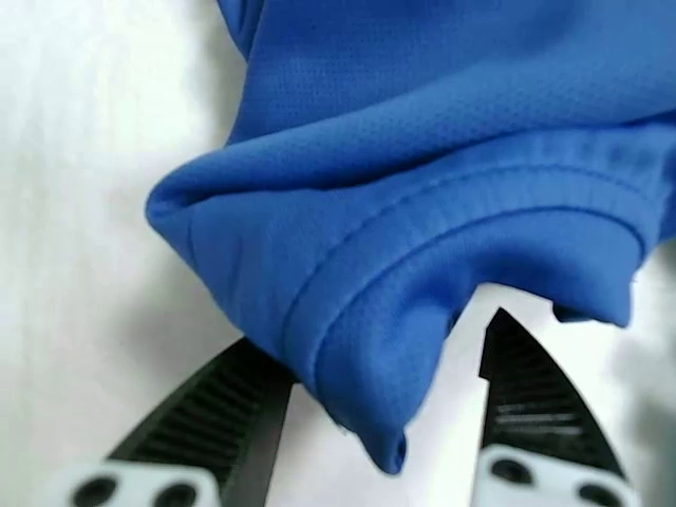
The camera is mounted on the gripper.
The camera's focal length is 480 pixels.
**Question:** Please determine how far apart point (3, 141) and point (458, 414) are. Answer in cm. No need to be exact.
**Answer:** 17 cm.

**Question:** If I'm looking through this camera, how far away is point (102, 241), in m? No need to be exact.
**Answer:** 0.15 m.

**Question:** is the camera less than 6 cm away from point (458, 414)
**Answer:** Nope.

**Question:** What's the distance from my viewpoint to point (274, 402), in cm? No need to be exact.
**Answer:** 10 cm.

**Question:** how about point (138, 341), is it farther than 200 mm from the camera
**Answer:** Nope.

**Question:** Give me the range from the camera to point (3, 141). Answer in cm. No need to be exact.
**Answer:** 16 cm.

